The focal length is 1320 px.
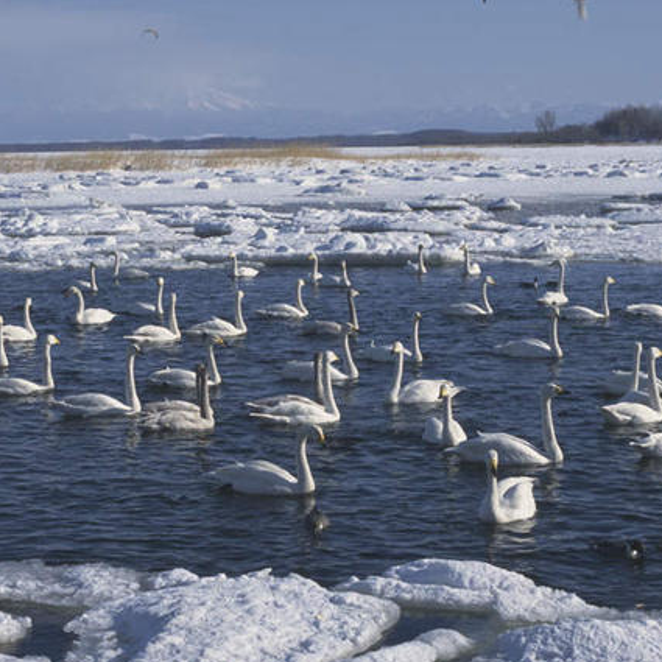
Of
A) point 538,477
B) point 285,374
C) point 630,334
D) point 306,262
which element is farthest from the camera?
point 306,262

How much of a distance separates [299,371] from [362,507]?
227 inches

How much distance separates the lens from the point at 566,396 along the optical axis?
18.0 metres

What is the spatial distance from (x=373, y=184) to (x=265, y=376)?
38946 millimetres

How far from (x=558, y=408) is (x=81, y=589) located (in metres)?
8.44

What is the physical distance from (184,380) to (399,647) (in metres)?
9.39

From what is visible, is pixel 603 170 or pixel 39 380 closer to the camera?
pixel 39 380

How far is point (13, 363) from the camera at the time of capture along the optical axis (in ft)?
67.0

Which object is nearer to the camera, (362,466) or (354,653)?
(354,653)

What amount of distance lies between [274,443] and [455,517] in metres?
3.37

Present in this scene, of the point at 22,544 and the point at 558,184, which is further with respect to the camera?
the point at 558,184

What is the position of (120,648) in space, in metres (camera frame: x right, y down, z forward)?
(-1.51, 2.28, 9.52)

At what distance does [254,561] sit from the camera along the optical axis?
37.8 feet

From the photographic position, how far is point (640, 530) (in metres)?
12.3

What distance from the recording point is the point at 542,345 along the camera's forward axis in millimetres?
20502

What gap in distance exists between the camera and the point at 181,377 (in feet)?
60.2

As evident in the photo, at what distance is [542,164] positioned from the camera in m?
74.8

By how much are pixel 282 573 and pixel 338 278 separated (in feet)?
61.6

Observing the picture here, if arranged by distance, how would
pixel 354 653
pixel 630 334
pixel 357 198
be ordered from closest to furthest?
pixel 354 653 → pixel 630 334 → pixel 357 198

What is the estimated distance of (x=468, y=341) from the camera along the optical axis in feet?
72.6

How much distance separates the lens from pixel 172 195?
53951 millimetres

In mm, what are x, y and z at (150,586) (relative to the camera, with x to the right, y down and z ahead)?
(-1465, 2065, 10717)

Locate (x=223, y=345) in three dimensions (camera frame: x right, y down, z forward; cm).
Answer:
(-181, 23, 2217)
